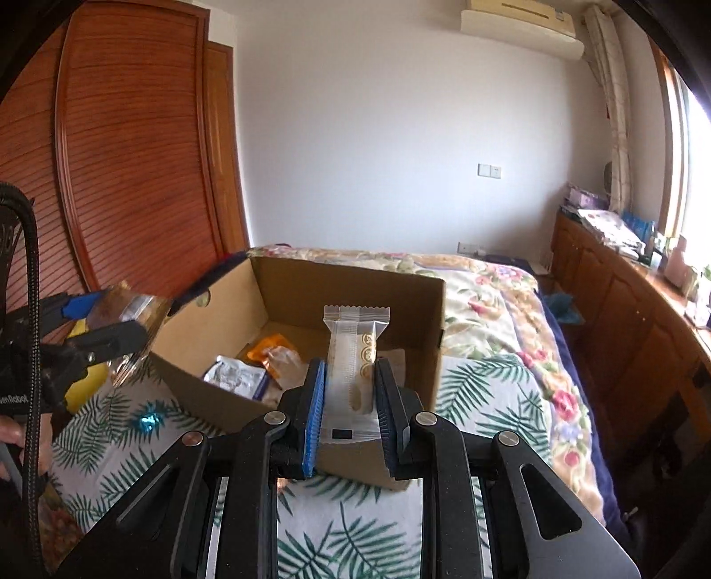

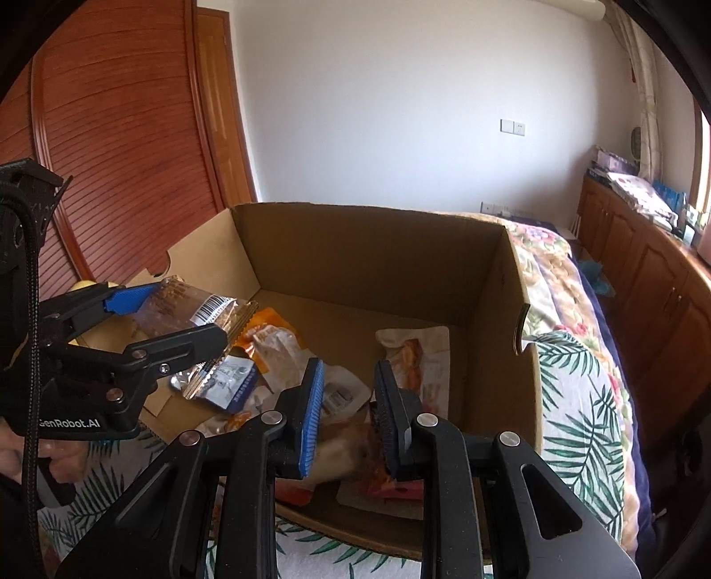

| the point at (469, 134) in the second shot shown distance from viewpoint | 1.4 m |
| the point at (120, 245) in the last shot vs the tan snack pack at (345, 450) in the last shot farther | the point at (120, 245) in the last shot |
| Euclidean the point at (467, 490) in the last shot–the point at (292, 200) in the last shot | 2.3 m |
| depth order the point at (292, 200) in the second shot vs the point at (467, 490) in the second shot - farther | the point at (292, 200) in the second shot |
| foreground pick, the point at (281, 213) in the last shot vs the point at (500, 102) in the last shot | the point at (281, 213) in the last shot |
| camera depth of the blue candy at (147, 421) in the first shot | 0.3 m |
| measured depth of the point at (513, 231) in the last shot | 1.0 m |
